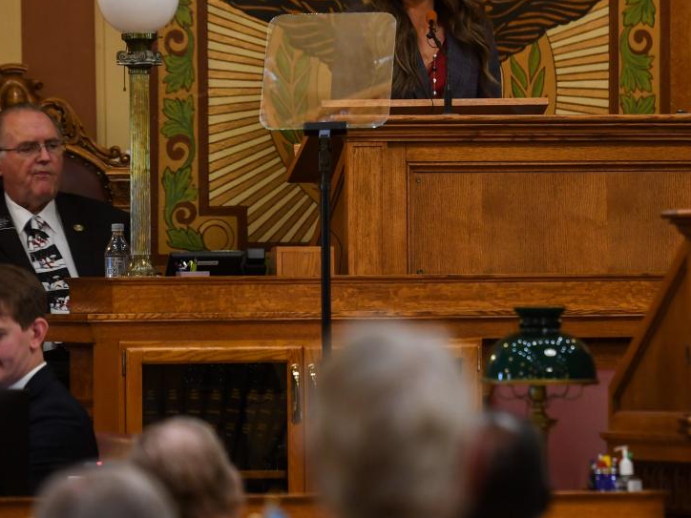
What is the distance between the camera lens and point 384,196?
36.5ft

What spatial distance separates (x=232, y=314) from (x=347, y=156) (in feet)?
2.13

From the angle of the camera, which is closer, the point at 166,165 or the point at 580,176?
the point at 580,176

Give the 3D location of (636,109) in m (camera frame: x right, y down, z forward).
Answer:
(1.27, -0.66, 15.84)

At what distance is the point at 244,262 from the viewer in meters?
13.5

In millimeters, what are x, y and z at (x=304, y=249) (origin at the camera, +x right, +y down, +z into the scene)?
(-126, -30, 11261)

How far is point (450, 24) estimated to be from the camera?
13.0 meters

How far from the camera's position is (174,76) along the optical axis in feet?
51.1

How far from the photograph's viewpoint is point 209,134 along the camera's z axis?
15.6 metres

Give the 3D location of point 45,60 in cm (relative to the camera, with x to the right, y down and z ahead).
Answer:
(-126, -84, 1531)

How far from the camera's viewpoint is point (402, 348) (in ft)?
12.5

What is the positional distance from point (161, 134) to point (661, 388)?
6254 mm

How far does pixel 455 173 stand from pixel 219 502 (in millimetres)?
5554

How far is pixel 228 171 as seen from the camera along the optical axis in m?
15.6

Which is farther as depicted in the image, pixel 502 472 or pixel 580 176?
pixel 580 176

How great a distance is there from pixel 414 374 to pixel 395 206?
7.36 meters

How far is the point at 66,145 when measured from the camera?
49.0 feet

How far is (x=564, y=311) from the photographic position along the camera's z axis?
10530 millimetres

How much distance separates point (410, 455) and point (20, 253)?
9.47m

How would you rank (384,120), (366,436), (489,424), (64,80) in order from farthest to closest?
(64,80) → (384,120) → (489,424) → (366,436)

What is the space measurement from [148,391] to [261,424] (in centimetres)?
35

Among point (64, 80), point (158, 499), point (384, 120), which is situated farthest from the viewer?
point (64, 80)

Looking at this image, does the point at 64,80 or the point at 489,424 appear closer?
the point at 489,424
